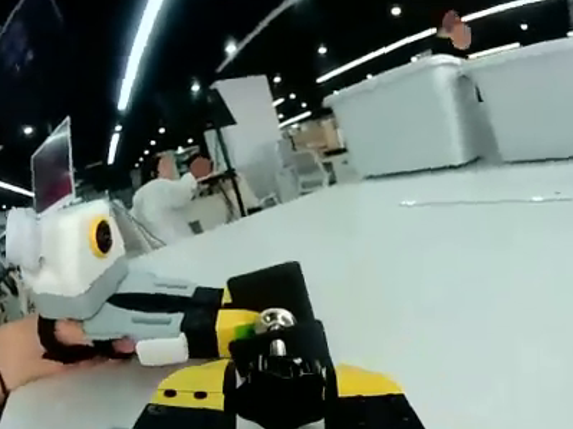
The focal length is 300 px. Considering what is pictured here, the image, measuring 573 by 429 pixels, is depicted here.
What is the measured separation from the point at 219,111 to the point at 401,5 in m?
3.405

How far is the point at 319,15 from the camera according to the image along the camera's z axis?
3492mm

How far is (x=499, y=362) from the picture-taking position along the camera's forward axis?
11.3 cm

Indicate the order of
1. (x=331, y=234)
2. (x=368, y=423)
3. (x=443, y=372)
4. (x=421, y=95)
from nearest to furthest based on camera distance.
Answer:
(x=368, y=423), (x=443, y=372), (x=331, y=234), (x=421, y=95)

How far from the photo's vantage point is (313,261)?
0.342 meters

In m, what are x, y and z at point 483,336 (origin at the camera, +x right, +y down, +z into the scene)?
(0.113, 0.069, 0.137)

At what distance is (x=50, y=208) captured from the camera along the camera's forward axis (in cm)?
70.3

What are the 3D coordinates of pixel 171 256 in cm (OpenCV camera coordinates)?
(-22.7, 8.2, 56.7)

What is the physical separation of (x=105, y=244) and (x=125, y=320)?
0.164ft

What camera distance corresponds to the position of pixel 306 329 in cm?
14.6

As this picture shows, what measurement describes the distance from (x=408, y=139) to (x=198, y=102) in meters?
1.560

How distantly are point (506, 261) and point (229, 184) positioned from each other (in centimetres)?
197.2

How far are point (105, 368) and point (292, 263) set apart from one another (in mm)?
182

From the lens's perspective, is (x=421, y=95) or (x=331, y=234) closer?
(x=331, y=234)

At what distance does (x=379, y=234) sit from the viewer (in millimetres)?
371

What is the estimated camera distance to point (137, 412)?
0.141 m

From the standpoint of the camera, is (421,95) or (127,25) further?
(127,25)

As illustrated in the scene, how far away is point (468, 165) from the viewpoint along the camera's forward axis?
68.4 centimetres

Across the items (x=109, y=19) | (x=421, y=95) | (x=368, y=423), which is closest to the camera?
(x=368, y=423)

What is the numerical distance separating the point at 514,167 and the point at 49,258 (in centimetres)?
75.7

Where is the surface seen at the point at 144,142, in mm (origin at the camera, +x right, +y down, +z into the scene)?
(-2306, -1177, 4457)

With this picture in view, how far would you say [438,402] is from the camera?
107 mm

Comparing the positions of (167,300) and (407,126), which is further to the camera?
(407,126)
